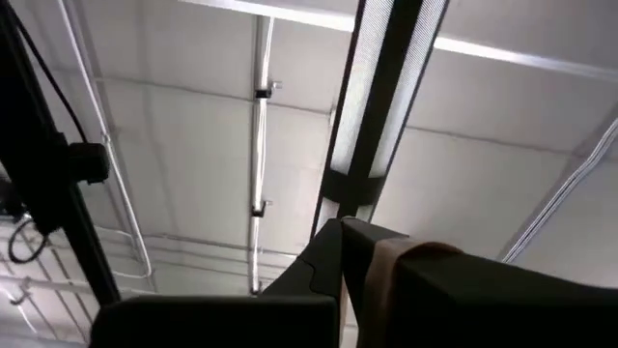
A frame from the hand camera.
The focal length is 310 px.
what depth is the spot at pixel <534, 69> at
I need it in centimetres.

Approximately 143.7 cm.

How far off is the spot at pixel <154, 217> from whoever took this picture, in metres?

2.321 m or so.

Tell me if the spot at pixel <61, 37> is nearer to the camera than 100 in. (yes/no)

Yes.

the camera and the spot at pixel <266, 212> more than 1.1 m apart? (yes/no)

Yes.

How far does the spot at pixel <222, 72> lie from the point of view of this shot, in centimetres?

Somewhere near 157.0 cm.

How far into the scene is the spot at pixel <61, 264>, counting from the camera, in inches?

It's about 108.3 in away.

